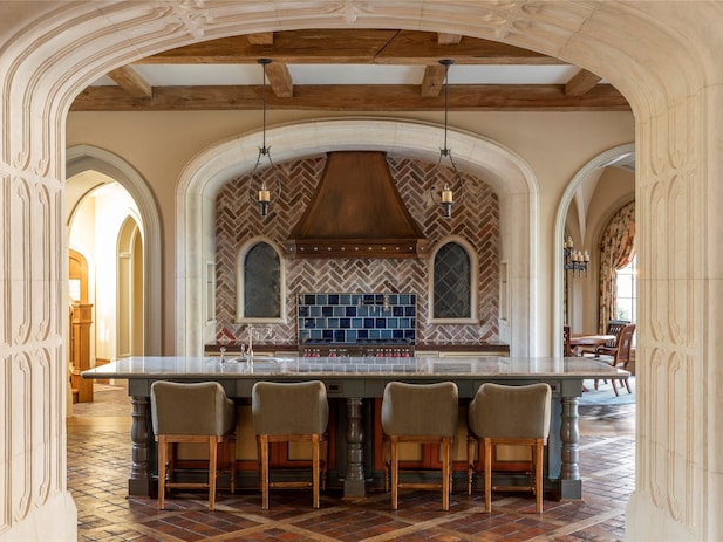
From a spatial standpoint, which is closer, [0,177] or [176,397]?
[0,177]

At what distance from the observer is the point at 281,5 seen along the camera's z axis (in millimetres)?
2633

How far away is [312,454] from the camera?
5.28m

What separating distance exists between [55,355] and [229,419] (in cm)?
224

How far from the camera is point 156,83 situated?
7.38 metres

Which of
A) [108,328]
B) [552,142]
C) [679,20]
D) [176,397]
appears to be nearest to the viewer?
[679,20]

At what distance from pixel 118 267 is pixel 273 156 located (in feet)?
17.0

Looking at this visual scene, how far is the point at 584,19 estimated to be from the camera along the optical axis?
2.62 m

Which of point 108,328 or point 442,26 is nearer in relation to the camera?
point 442,26

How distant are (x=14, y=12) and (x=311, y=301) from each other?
254 inches

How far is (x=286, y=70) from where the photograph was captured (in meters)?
6.55

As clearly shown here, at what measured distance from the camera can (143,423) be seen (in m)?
5.20

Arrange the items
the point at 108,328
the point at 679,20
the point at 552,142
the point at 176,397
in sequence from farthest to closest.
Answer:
the point at 108,328 > the point at 552,142 > the point at 176,397 > the point at 679,20

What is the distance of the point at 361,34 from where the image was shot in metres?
5.71

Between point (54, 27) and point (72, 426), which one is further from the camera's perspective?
point (72, 426)

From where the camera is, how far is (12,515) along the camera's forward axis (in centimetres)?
257

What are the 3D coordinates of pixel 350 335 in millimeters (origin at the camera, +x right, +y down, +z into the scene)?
(-123, 749, 8781)

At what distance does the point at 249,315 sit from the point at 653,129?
641cm

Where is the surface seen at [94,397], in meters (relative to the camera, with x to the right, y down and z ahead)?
(-3.59, 1.70, 10.14)

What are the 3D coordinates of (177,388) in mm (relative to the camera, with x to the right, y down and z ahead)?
(-1162, 740, 4767)

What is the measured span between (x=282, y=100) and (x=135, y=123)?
1.57 meters

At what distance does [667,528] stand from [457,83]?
5417 mm

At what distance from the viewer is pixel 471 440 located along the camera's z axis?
196 inches
